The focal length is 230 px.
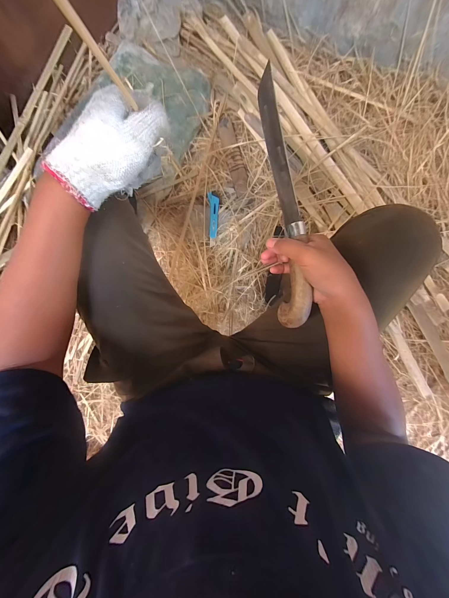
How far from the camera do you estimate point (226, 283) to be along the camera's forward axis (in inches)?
29.04

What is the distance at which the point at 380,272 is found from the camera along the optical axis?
1.059 feet

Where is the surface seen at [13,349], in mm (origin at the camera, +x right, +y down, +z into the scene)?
(-222, 53, 246)

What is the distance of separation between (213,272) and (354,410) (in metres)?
0.528

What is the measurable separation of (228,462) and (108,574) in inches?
4.12

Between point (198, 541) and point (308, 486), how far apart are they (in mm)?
99

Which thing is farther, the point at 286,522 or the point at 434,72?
the point at 434,72

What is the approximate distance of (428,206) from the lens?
1.988 feet

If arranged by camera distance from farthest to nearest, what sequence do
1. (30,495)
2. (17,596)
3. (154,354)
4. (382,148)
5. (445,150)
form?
1. (382,148)
2. (445,150)
3. (154,354)
4. (30,495)
5. (17,596)

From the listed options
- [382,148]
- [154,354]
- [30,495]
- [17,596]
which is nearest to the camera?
[17,596]

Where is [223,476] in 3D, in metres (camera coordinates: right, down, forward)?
(-0.001, 0.151, 0.200)

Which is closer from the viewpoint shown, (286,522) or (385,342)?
(286,522)

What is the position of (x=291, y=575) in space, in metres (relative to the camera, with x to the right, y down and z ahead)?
(0.042, 0.173, 0.146)

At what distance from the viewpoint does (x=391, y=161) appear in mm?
627

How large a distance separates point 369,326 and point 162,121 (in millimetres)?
329

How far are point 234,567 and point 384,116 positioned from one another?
35.28 inches

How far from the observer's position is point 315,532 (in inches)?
6.70

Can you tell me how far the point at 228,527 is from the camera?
16.7cm

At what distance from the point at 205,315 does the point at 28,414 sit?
0.546 m

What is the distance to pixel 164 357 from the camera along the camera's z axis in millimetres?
370

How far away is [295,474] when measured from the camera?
0.209 m

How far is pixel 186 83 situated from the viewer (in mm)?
667

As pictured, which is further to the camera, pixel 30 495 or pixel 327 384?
pixel 327 384
